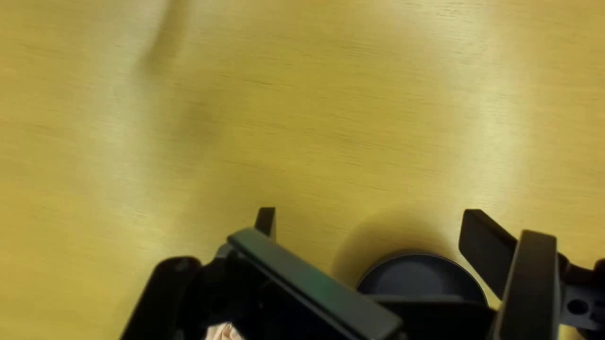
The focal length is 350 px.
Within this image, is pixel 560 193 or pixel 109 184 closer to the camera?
pixel 560 193

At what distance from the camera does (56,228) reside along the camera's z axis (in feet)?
1.912

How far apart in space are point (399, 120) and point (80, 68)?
476 millimetres

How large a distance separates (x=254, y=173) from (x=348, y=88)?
0.181 m

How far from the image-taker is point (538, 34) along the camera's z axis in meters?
0.420

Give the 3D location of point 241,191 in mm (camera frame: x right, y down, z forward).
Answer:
(-95, 30, 521)

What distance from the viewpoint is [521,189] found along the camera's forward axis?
0.457m

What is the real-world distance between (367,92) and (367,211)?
167 millimetres

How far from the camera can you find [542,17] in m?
0.416

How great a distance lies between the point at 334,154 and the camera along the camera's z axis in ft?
1.604

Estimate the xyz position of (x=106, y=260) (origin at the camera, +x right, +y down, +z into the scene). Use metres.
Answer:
(-0.331, 0.149, 0.580)

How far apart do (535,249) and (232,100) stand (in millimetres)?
438

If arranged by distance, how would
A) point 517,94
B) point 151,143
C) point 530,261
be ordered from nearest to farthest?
point 530,261
point 517,94
point 151,143

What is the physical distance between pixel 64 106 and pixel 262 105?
316mm

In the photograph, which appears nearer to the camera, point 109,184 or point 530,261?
point 530,261

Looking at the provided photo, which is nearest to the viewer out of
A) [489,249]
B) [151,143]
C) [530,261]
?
[530,261]

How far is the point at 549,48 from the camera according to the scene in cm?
42.1

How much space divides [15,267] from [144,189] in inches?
11.84

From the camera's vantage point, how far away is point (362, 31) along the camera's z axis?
0.451 m

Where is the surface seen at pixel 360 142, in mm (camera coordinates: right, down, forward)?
(78, -41, 479)

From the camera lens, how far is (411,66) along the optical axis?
1.476 feet

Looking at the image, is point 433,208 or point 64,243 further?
point 64,243

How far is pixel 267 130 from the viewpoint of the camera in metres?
0.496
